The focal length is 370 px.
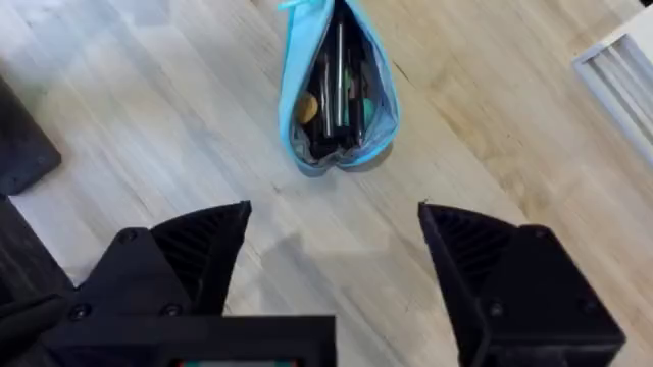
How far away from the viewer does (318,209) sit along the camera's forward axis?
1.433ft

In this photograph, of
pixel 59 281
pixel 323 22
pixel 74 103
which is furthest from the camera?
pixel 74 103

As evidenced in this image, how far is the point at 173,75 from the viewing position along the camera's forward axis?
1.462 ft

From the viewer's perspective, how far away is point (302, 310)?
16.58 inches

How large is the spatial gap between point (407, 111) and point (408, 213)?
0.410 ft

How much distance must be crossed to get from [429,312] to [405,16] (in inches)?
14.31

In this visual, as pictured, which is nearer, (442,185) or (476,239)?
(476,239)

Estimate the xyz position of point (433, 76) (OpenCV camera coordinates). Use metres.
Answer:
(0.127, -0.126, 0.466)

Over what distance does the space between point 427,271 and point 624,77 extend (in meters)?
0.335

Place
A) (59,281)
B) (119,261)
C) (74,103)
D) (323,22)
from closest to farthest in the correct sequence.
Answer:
1. (119,261)
2. (323,22)
3. (59,281)
4. (74,103)

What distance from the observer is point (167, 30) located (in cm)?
45.2

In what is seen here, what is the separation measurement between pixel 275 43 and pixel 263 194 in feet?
0.611

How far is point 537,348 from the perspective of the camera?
10.1cm

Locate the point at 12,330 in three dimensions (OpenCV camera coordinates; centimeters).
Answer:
(-22.9, 11.0, 26.8)

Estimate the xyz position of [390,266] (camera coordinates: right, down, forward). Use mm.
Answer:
(69, 103, 434)

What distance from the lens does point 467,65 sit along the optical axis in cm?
47.1

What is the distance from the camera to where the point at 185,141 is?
0.437 metres

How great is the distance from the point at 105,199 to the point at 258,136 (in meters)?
0.187

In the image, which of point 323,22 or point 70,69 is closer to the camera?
point 323,22

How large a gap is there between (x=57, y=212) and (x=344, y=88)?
1.153ft

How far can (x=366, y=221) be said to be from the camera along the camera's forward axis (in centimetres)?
43.9

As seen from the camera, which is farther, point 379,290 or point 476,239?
point 379,290

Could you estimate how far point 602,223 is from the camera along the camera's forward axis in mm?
457
